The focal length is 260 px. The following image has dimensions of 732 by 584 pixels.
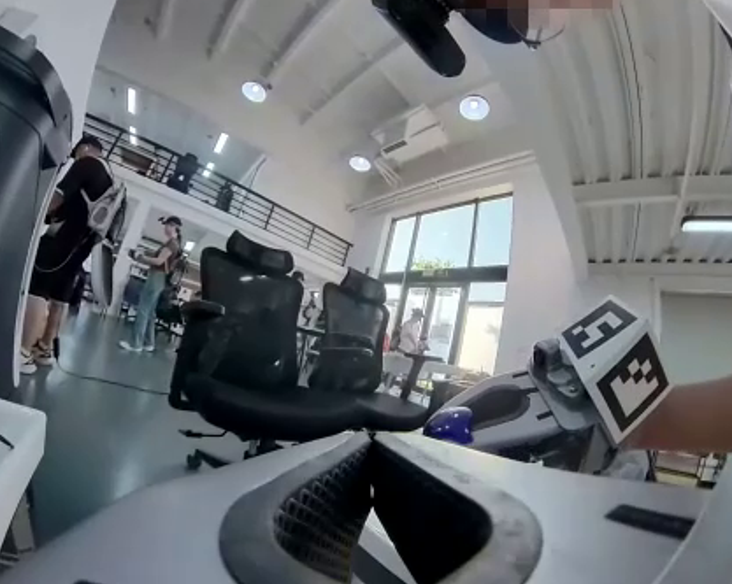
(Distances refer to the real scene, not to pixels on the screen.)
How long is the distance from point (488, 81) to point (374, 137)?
2.492m

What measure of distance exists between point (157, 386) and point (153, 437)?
89.7 cm

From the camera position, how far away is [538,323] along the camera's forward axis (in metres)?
3.680

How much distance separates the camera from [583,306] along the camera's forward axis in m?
3.288

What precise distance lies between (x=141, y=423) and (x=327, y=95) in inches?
258.24

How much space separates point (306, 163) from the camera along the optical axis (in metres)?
6.109

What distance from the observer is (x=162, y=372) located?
2050mm

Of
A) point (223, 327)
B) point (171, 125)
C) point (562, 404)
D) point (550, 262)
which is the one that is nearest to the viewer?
point (562, 404)

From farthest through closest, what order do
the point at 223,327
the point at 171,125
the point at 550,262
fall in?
1. the point at 171,125
2. the point at 550,262
3. the point at 223,327

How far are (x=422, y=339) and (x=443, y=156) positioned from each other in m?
4.004

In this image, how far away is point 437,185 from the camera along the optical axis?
5.402 m

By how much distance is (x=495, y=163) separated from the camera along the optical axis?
174.12 inches

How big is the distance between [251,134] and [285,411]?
6.364 m

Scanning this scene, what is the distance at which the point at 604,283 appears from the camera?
314.9 centimetres

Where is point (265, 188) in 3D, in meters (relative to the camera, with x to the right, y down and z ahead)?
(-2.267, -2.377, 5.648)

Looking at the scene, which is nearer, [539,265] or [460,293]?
[539,265]

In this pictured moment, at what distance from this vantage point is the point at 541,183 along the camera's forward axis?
4107 millimetres

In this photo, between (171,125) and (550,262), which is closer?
(550,262)

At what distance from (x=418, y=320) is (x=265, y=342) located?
446.2 centimetres

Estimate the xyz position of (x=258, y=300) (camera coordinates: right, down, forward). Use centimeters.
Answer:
(-48.3, 3.7, 114.6)

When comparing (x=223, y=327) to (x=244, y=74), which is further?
(x=244, y=74)

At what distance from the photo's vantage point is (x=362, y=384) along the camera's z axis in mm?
1502

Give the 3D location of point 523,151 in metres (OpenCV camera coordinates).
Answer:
(2.840, -2.569, 4.101)
